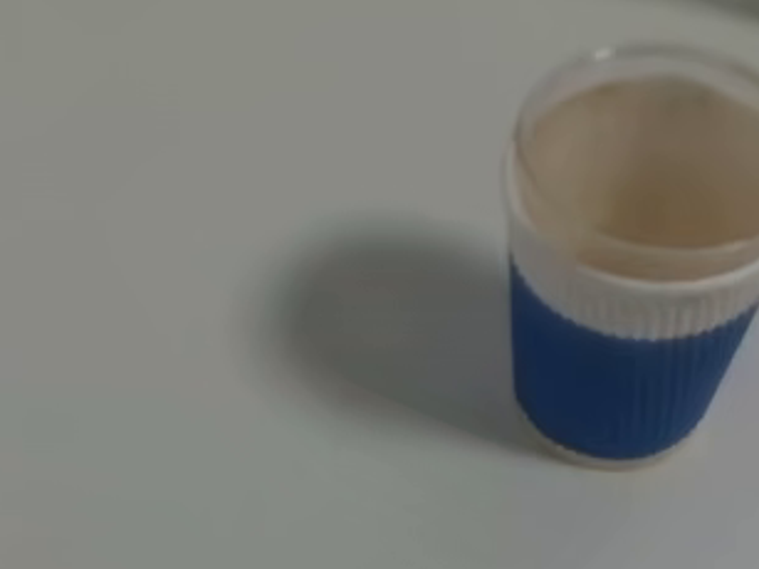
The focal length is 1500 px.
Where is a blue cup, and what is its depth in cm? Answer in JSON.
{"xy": [671, 144], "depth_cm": 22.9}
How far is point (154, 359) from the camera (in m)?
0.28
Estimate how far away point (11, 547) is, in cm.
25.8
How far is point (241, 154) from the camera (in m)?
0.31
